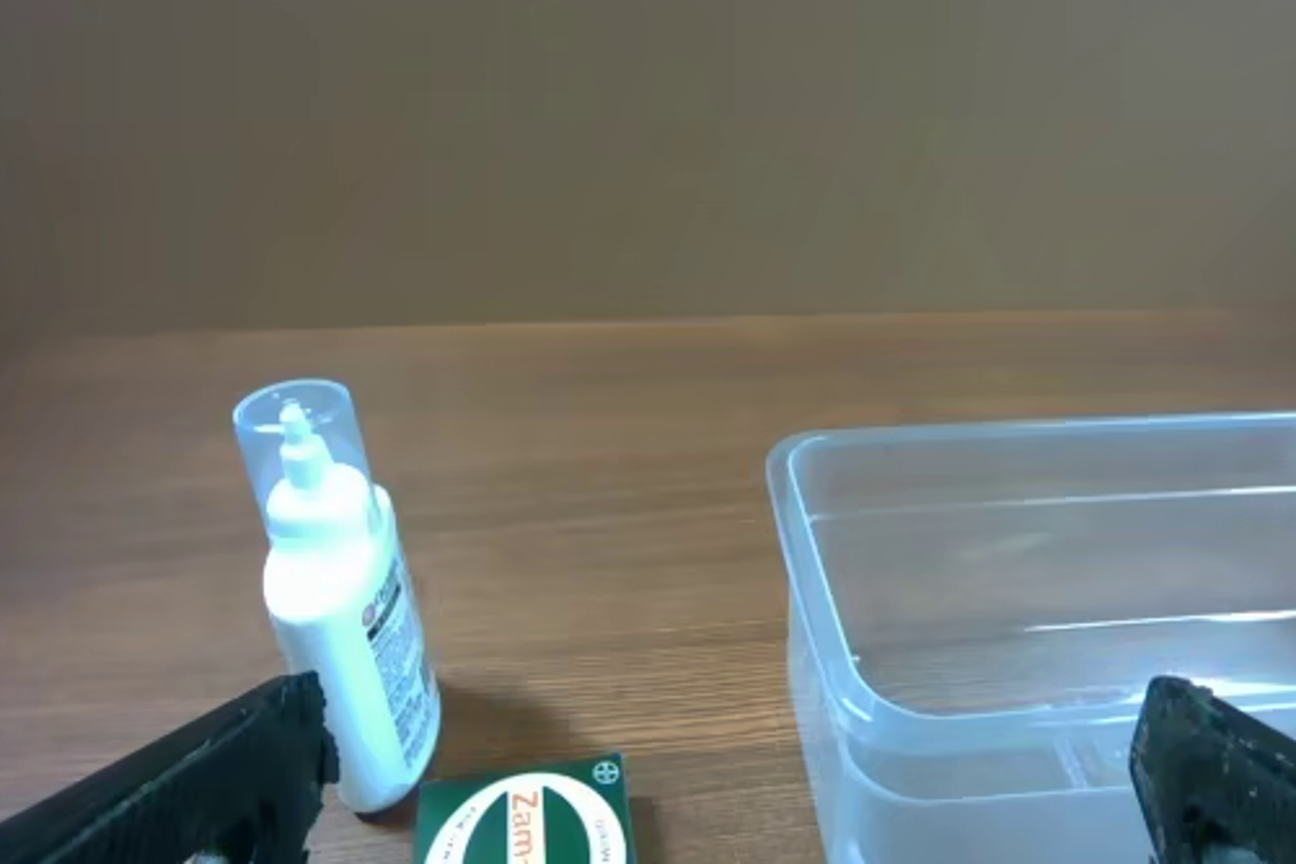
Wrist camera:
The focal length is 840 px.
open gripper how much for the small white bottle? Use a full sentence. Width-wise, the small white bottle comes in at 3.9cm.
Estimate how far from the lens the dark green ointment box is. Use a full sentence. The distance from the camera to the dark green ointment box comes out to 23.9cm.
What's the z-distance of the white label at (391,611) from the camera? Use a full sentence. Along the camera's viewing axis, the white label at (391,611) is 24.9cm out.
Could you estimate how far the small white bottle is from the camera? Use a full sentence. Along the camera's viewing axis, the small white bottle is 22.8cm out.
